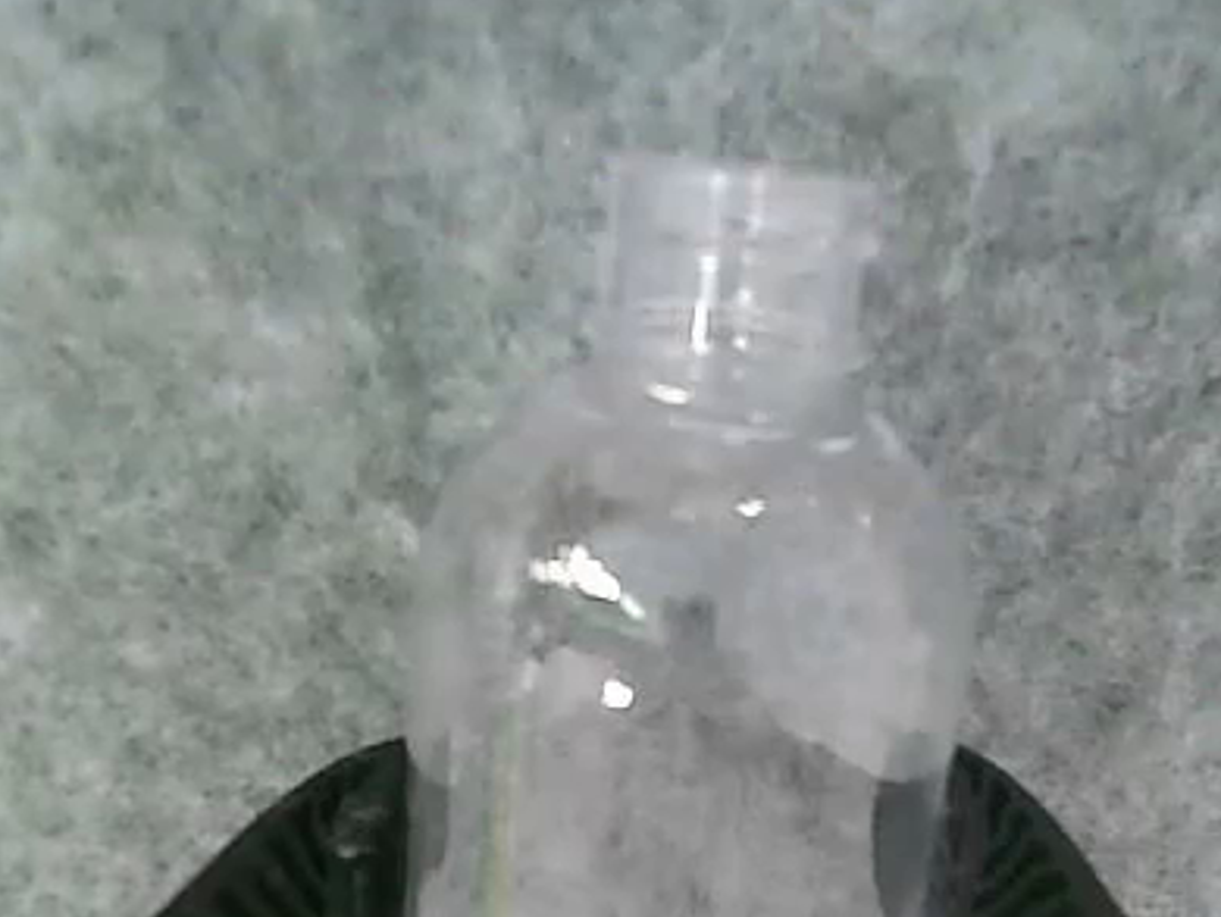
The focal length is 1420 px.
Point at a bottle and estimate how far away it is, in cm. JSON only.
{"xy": [696, 611], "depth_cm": 11.9}
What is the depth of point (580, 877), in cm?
12.6
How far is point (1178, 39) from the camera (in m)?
0.113
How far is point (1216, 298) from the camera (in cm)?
12.1
